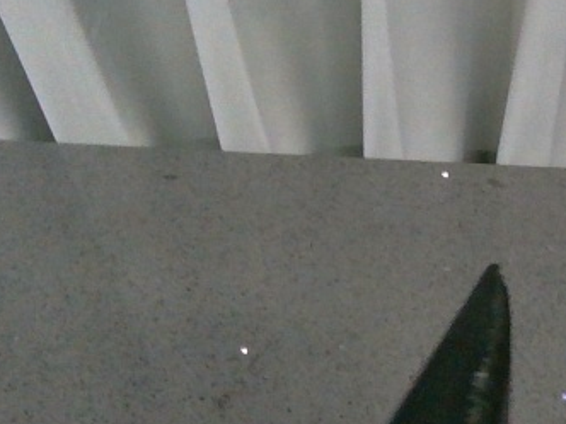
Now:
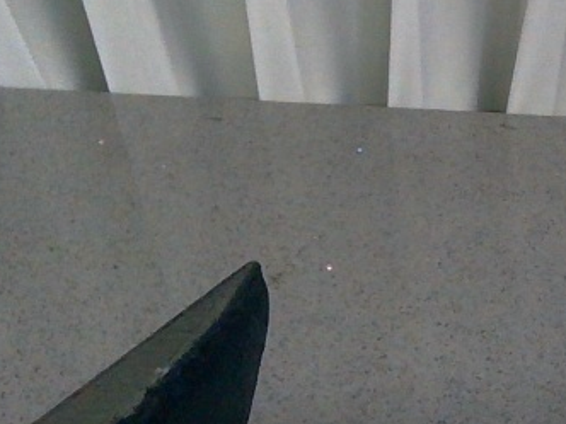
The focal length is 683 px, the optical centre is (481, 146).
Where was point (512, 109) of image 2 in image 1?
[502, 162]
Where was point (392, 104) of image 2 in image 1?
[368, 157]
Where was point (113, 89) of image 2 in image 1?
[59, 139]
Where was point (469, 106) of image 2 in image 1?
[454, 159]
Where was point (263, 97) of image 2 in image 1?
[224, 150]
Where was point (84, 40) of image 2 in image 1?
[24, 84]
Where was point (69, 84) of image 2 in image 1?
[10, 133]
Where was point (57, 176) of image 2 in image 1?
out of view
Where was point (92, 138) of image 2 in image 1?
[30, 205]
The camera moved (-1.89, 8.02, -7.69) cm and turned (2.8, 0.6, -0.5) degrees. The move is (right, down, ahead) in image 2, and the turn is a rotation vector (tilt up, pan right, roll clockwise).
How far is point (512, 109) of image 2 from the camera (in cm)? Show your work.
Same point in image 1: (502, 162)
Lens distortion: small
Corrected for the turn = (502, 162) rotated by (-2.8, -0.6, 0.5) degrees = (495, 196)
Shift in y = 196 - 109 = 87 px
Pixels from centre = 196 - 146 = 50 px
Depth = (focal length × move down - pixels from centre × move ahead) / shift = (683 × 8.02 - 50 × (-7.69)) / 87 = (5477.66 - (-384.5)) / 87 = 5862.16 / 87 = 67.4 cm
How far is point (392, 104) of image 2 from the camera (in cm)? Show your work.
Same point in image 1: (368, 157)
Lens distortion: small
Corrected for the turn = (368, 157) rotated by (-2.8, -0.6, 0.5) degrees = (360, 189)
Shift in y = 189 - 104 = 85 px
Pixels from centre = 189 - 146 = 43 px
Depth = (focal length × move down - pixels from centre × move ahead) / shift = (683 × 8.02 - 43 × (-7.69)) / 85 = (5477.66 - (-330.67)) / 85 = 5808.33 / 85 = 68.3 cm
